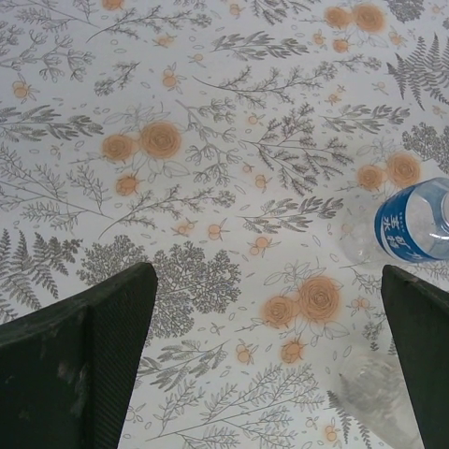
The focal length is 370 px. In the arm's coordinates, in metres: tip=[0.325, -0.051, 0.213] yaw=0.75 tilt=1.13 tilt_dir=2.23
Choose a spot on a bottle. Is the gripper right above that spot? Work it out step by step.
Bottle: at (430, 222)
Going straight down, the gripper lands at: (229, 298)
Error right in the picture ≈ 0.129 m
Error up in the picture ≈ 0.046 m
Picture right, in the arm's axes = (cos(yaw), sin(yaw)) = (cos(0.75), sin(0.75)) = (0.732, 0.682)
Picture up, in the arm's axes = (-sin(yaw), cos(yaw)) = (-0.682, 0.732)
Move = error right × picture right + error up × picture up = 0.129 × (0.732, 0.682) + 0.046 × (-0.682, 0.732) = (0.063, 0.122) m
New position = tip + move = (0.325, -0.051) + (0.063, 0.122) = (0.388, 0.071) m
Distance to move = √(0.063² + 0.122²) = 0.137 m
Lined up (within 0.02 m)? 0.137 ≥ 0.02, so no
